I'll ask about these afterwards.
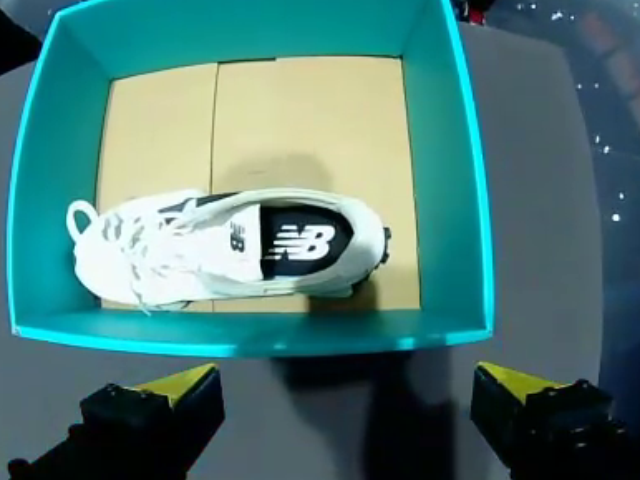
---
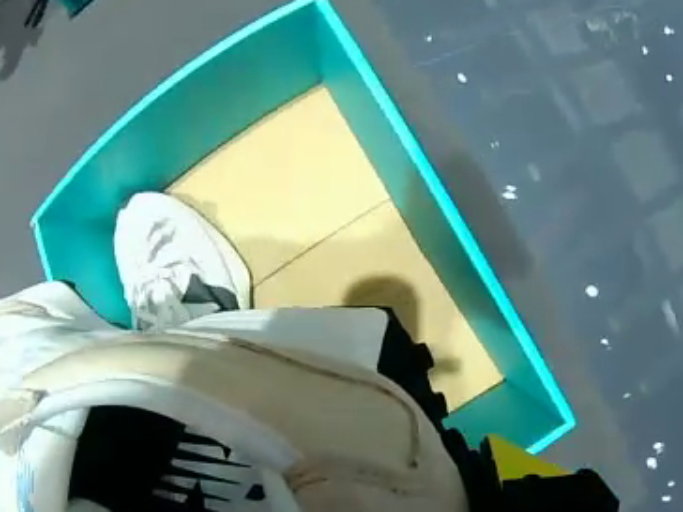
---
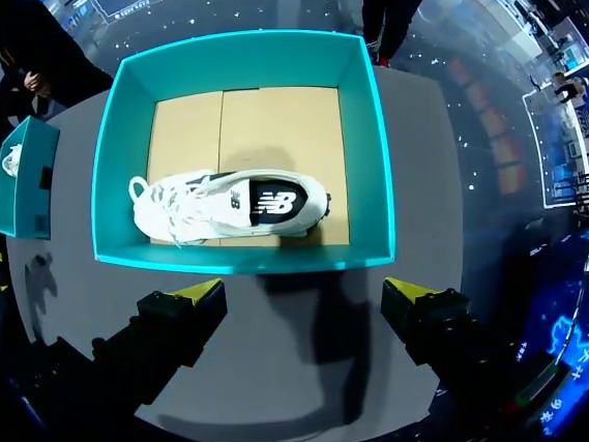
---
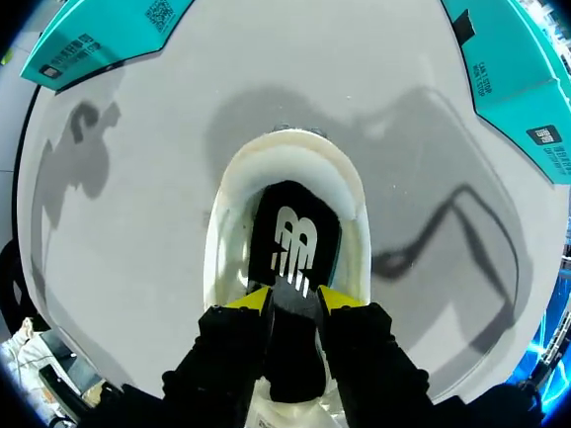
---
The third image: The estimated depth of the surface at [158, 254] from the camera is 24.7 cm.
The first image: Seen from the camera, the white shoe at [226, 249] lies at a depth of 24.5 cm.
